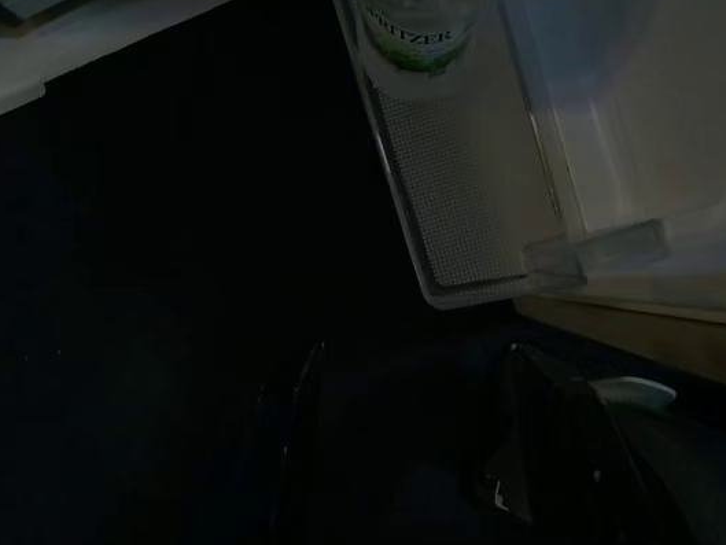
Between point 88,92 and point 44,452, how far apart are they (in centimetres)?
39.8

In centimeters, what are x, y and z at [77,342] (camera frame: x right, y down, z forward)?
(-31.4, 7.7, 61.6)

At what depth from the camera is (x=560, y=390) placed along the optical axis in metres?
0.087

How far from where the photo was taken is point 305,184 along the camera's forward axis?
0.597 meters

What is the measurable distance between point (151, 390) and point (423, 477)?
0.309 metres

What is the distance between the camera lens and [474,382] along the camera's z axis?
1.913ft

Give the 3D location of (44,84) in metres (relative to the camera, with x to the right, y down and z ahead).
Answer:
(-0.344, -0.203, 0.617)

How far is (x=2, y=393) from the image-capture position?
620 mm

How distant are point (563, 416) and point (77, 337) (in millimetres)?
635

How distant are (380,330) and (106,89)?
393 mm

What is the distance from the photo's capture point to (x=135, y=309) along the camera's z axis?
0.612 metres

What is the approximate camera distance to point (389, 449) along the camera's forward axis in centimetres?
59.3

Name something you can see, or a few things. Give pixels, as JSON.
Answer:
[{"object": "bottle", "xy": [416, 21]}, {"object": "door bin", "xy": [479, 225]}]

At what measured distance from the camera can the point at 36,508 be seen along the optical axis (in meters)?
0.617

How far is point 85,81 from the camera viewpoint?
0.615 m
